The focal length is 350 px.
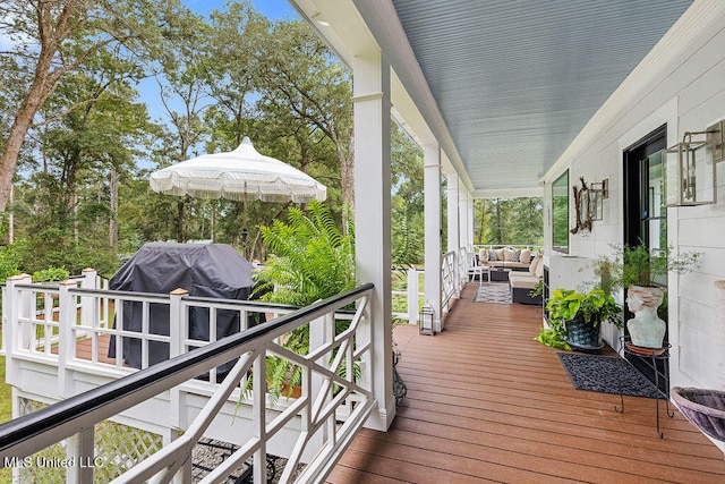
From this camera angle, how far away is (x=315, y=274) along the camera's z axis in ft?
7.14

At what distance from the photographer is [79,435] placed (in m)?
0.70

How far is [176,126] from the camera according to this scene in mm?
11688

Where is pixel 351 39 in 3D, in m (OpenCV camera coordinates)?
(-0.06, -1.18, 2.03)

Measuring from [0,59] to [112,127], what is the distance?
2374 mm

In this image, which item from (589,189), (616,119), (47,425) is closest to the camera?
(47,425)

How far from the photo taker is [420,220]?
4.28m

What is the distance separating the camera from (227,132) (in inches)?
441

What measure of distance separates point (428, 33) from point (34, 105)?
27.3ft

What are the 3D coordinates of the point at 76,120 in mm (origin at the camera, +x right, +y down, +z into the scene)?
(-6944, -2942, 8461)

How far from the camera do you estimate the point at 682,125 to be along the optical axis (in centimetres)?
234

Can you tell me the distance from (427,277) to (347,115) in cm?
691

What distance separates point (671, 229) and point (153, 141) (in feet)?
42.9

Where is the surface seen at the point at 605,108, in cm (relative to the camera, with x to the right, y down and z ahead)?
(256, -141, 368)

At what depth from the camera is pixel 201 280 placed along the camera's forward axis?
316cm

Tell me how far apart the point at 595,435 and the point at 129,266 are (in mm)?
3914

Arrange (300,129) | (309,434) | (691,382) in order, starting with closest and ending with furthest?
(309,434)
(691,382)
(300,129)

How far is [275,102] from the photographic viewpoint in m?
10.5

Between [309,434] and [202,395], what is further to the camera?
[202,395]

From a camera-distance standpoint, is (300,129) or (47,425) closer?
(47,425)

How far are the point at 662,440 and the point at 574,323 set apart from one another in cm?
163

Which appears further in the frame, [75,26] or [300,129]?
[300,129]

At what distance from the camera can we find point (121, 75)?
955 cm
